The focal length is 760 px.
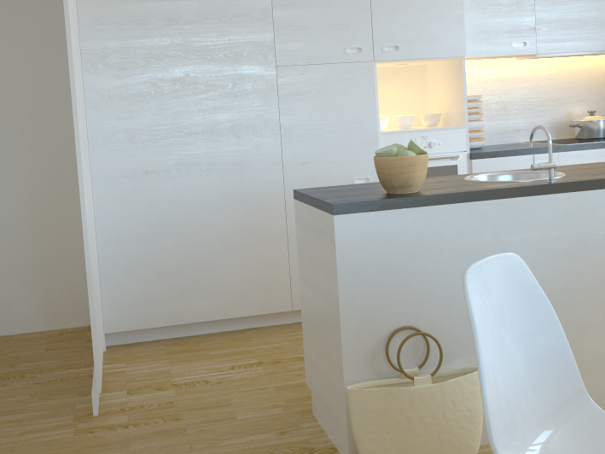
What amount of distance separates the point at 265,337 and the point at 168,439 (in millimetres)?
1358

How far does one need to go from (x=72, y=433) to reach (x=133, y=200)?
4.71ft

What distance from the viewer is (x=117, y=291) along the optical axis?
14.1 ft

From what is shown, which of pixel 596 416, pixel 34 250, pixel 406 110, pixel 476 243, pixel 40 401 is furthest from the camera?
pixel 406 110

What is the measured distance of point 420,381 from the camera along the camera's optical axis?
105 inches

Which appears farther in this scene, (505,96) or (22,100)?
(505,96)

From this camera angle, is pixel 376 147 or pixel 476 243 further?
pixel 376 147

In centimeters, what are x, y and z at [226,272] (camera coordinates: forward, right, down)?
(443, -44, 26)

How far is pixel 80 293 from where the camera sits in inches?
190

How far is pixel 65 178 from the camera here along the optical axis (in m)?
4.72

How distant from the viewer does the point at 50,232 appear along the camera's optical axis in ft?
15.6

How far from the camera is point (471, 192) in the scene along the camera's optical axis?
277 cm

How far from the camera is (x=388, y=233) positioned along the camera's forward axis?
107 inches

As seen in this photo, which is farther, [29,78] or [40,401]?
[29,78]

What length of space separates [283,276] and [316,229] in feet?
5.37

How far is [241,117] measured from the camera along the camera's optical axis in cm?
433

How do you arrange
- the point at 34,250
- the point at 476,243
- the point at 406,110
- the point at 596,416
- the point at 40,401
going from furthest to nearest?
the point at 406,110 > the point at 34,250 > the point at 40,401 > the point at 476,243 > the point at 596,416

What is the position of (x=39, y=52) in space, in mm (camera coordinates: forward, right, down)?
(4574, -1636, -1083)

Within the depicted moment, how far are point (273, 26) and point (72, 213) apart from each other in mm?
1747

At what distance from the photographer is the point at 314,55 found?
14.4 feet

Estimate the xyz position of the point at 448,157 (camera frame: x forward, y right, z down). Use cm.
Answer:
(467, 90, -43)

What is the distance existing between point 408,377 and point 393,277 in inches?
13.6

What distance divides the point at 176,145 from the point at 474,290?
2784 millimetres
